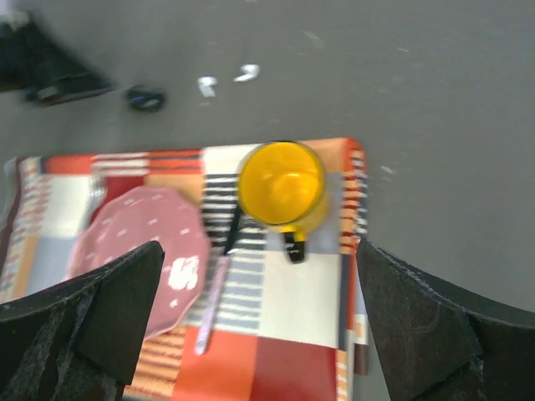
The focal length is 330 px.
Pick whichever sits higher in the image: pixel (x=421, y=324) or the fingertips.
the fingertips
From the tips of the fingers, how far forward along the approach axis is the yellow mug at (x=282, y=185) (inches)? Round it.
7 in
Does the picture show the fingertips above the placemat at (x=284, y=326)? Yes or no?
yes
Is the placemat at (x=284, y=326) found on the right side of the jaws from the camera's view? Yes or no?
yes
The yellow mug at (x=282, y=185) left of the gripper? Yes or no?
no
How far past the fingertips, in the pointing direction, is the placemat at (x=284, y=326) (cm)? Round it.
5 cm
